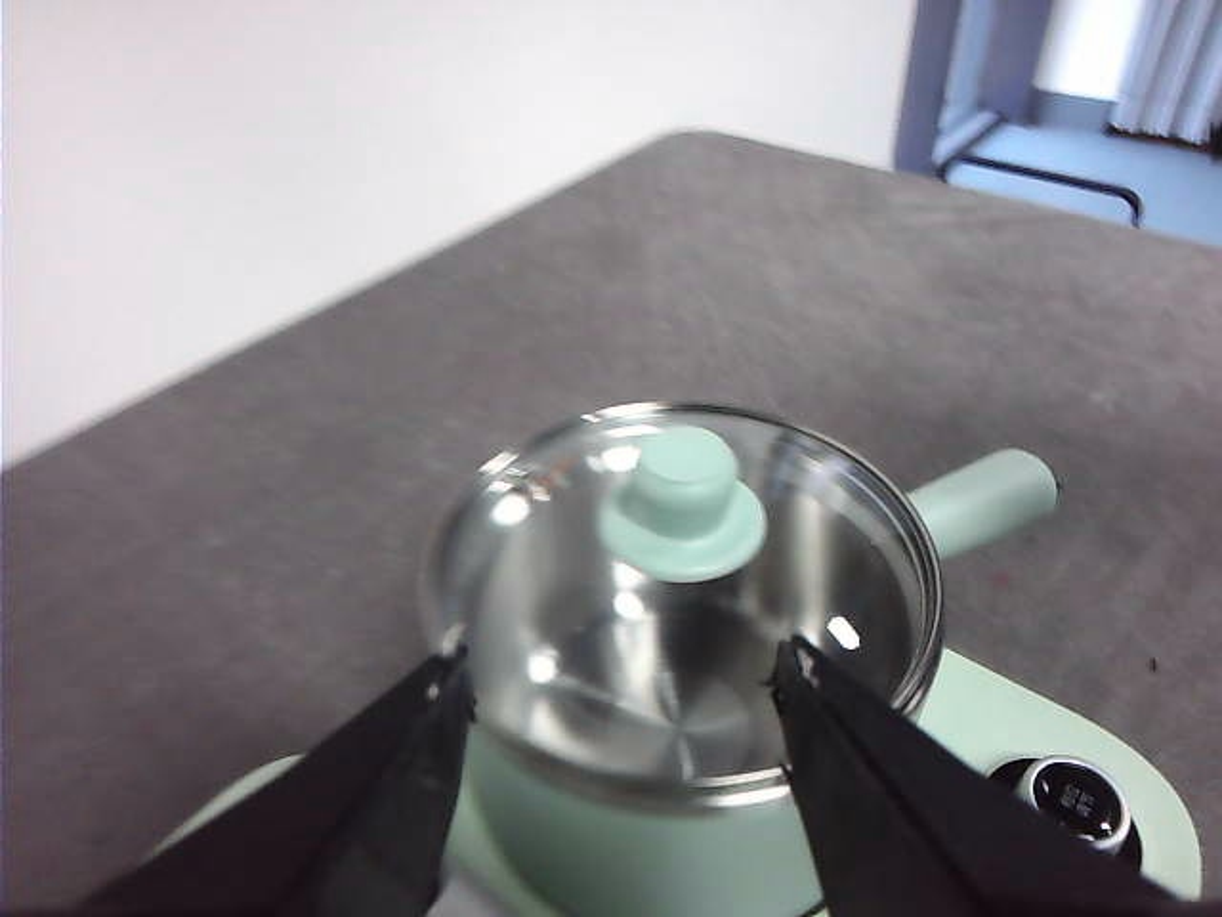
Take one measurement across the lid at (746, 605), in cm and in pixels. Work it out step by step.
True size: about 15.3 cm
Edge pixels: (427, 596), (939, 612)
Size in the image = sqrt((939 - 427)^2 + (612 - 596)^2) = 512 px
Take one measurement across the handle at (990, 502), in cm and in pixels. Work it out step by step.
True size: about 3.0 cm
Edge pixels: (971, 464), (1006, 534)
Size in the image = sqrt((1006 - 971)^2 + (534 - 464)^2) = 78 px
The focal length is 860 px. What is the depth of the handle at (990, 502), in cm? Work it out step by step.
Depth = focal length * true size / size in the image = 860 * 3.0 / 78 = 33.1 cm
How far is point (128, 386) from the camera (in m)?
0.595
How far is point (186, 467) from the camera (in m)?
0.546
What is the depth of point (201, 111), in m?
0.559
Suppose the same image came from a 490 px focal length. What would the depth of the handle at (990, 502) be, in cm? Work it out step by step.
Depth = focal length * true size / size in the image = 490 * 3.0 / 78 = 18.8 cm
